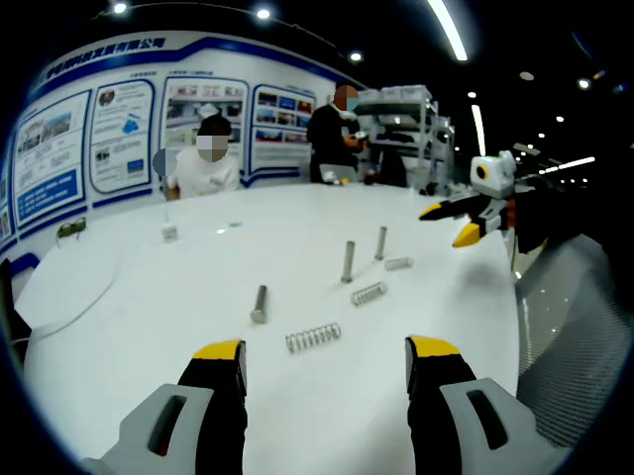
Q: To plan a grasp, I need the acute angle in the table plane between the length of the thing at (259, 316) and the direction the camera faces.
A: 2°
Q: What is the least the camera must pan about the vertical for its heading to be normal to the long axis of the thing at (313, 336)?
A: 24°
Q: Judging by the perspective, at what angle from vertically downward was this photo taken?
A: 69°
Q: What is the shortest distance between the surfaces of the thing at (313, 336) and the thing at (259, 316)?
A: 36 millimeters
